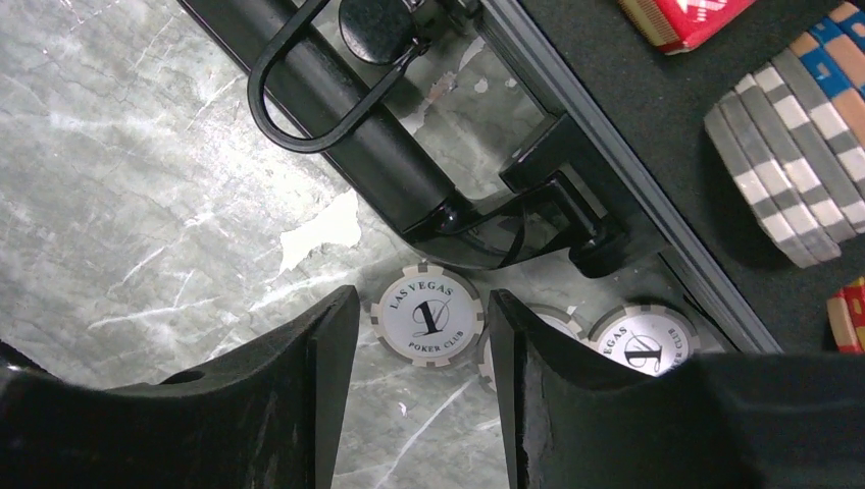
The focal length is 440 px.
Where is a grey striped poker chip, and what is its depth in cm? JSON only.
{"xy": [824, 209], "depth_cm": 7.5}
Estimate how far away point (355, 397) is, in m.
0.17
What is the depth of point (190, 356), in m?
0.17
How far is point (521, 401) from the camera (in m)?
0.09
